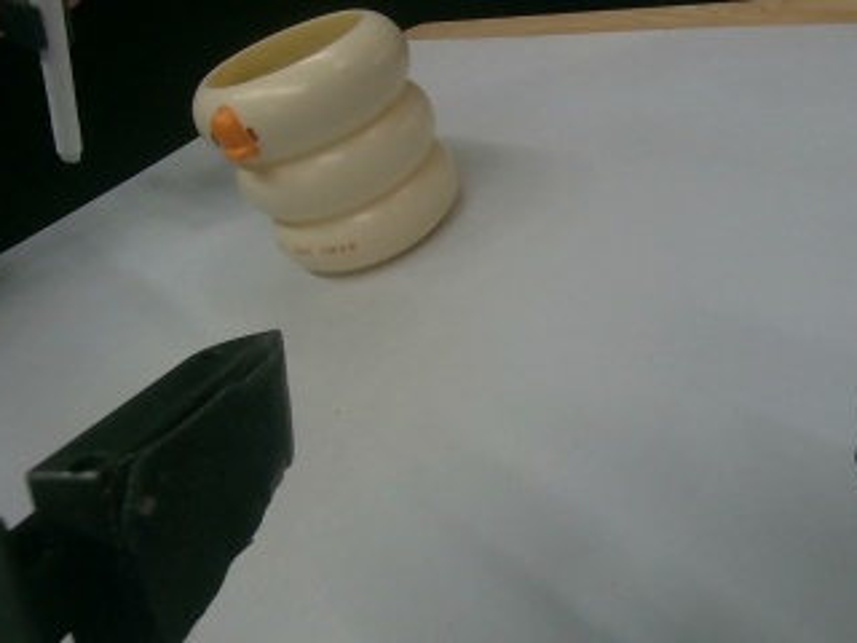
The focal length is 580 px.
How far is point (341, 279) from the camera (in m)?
0.297
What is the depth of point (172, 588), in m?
0.063
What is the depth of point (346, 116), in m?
0.243
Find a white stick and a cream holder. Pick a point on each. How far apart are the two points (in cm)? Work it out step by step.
White stick: pixel (54, 54), depth ≈ 29.8 cm
Cream holder: pixel (312, 111), depth ≈ 23.5 cm
Offset in the image plane ≈ 16.4 cm
Depth offset = 29.8 − 23.5 = 6.3 cm
Straight-line distance = √(offset in the image plane² + depth offset²) = √(16.4² + 6.3²) = 17.6 cm
